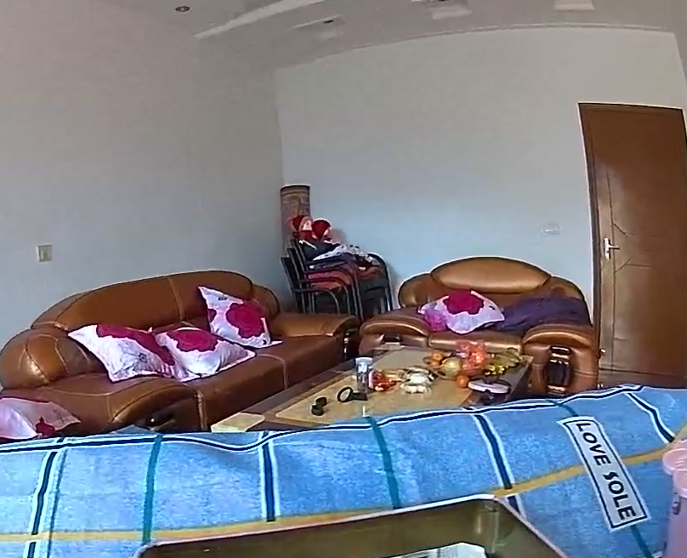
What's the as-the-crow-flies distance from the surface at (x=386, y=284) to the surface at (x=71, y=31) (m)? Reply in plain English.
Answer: They're about 3.01 metres apart.
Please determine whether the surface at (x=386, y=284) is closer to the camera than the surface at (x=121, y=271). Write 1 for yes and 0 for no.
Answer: 0
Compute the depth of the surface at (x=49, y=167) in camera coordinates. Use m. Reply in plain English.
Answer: About 2.52 metres from the camera.
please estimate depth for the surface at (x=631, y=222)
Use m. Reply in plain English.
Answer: 3.72 metres from the camera.
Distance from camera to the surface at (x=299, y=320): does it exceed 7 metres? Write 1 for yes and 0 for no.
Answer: 0
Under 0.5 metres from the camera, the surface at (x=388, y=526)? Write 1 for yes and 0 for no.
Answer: 1
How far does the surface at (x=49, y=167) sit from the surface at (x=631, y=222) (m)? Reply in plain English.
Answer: Looks like 4.01 metres.
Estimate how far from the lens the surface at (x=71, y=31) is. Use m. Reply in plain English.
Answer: The camera is 2.68 metres from the surface at (x=71, y=31).
